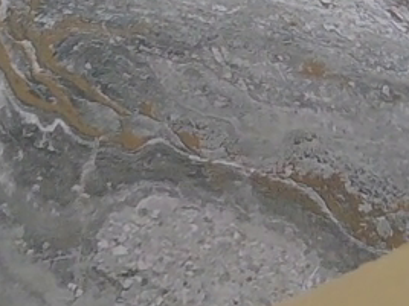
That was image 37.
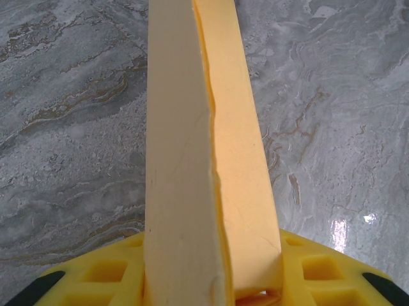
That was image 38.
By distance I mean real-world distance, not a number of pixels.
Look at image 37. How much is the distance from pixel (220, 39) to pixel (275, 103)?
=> 24mm or so.
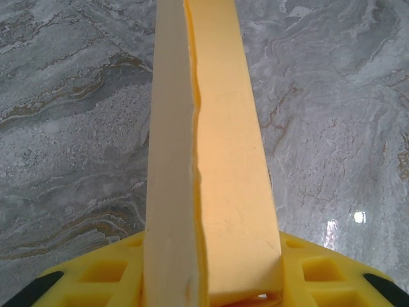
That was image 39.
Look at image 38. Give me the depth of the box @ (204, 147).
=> The camera is 70mm from the box @ (204, 147).
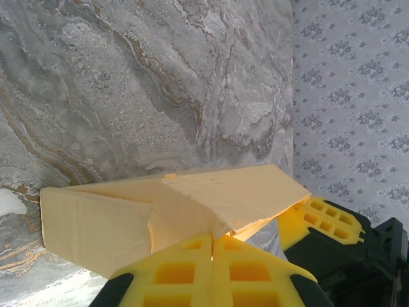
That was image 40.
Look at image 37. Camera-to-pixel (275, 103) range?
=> About 163mm.
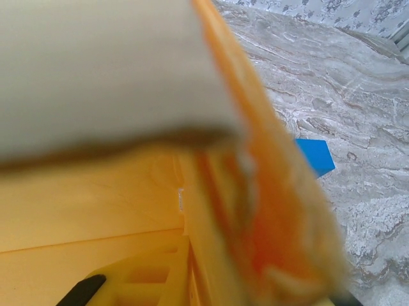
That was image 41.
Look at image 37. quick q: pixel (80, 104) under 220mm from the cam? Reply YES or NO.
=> YES
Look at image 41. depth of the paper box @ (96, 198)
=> Close to 135mm.
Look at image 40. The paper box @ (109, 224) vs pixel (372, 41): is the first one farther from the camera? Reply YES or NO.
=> NO
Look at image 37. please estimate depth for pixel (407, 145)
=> Approximately 172mm.
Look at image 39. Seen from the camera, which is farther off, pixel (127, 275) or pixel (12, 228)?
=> Pixel (12, 228) is further.
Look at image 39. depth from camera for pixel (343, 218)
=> Approximately 185mm.
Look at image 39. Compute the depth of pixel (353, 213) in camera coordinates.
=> Looks like 187mm.
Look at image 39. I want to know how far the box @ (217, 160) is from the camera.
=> Roughly 77mm from the viewpoint.
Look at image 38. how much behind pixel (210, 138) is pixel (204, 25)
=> It's 21mm farther away.
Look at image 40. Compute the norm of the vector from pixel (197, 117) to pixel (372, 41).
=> Best guess: 509mm.
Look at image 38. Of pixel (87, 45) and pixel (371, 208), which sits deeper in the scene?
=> Pixel (87, 45) lies farther out.
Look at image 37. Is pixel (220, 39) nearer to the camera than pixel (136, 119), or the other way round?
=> It looks like pixel (136, 119) is nearer.
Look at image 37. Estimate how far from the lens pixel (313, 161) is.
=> 157mm, roughly.
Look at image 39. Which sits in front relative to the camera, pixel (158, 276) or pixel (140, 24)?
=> Pixel (158, 276) is the nearer one.
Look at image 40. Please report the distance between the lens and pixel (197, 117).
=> Looks like 294mm.
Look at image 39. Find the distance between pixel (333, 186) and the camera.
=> Roughly 197mm from the viewpoint.
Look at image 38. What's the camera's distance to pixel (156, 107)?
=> 86mm, roughly.
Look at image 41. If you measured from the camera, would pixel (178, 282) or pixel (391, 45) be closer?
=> The closer one is pixel (178, 282).
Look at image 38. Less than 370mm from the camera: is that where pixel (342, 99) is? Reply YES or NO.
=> YES
